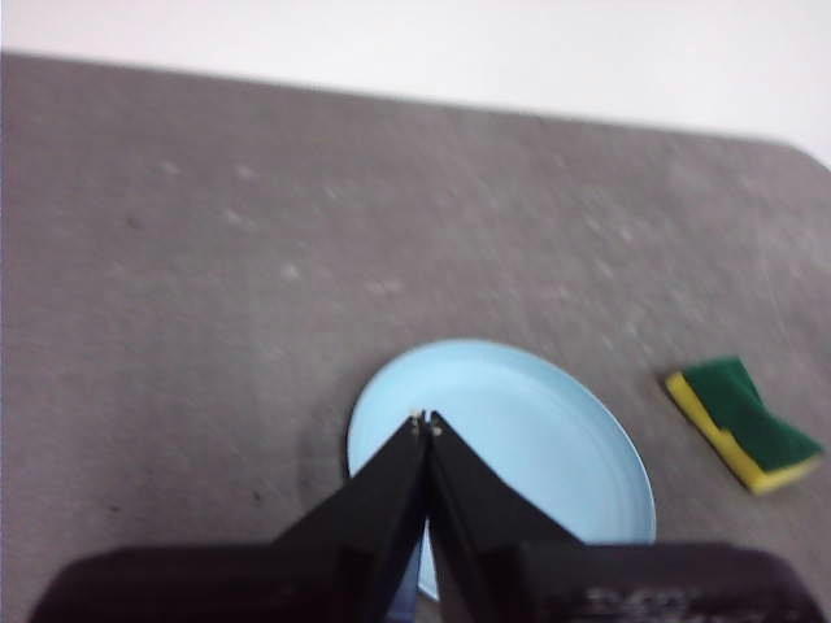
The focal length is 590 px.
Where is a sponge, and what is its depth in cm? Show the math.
Pixel: (745, 421)
Edge pixels: (713, 447), (762, 401)
Span in the image = √((762 − 713)² + (447 − 401)²) = 67 px
True span ≈ 5.0 cm
Depth = focal length × true span / span in the image = 590 × 5.0 / 67 = 44.0 cm
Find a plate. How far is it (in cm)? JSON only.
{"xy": [531, 449], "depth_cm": 41.5}
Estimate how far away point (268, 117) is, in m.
0.64
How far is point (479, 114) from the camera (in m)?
0.80
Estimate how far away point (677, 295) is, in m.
0.62
